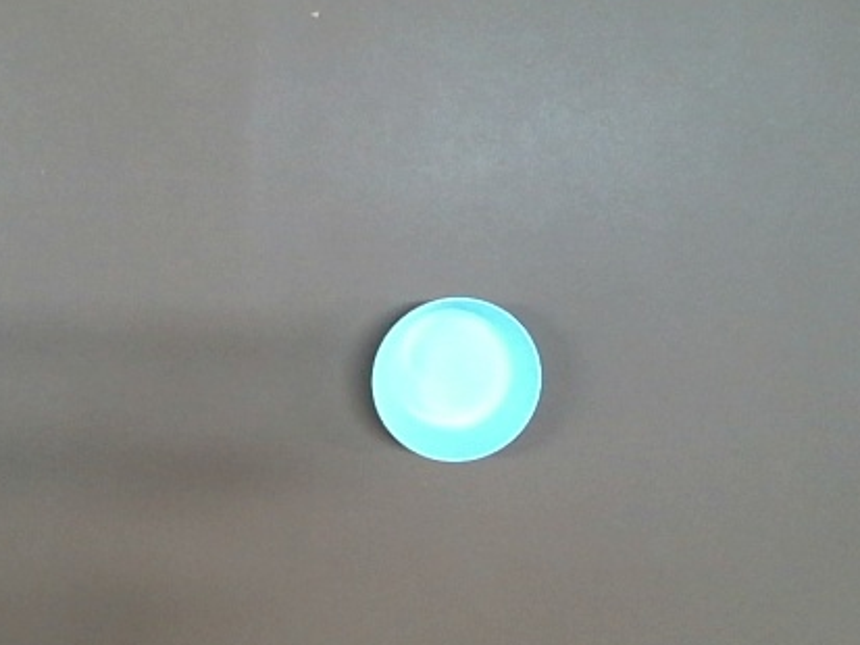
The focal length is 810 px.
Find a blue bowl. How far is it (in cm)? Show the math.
Pixel: (459, 377)
Endpoints: (373, 379), (540, 379)
Apparent size = 540 − 373 = 167 px
Real size ≈ 12.1 cm
Depth = focal length × real size ÷ apparent size = 810 × 12.1 ÷ 167 = 58.7 cm
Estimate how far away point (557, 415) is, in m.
0.62
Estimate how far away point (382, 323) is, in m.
0.61
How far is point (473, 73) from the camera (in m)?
0.57
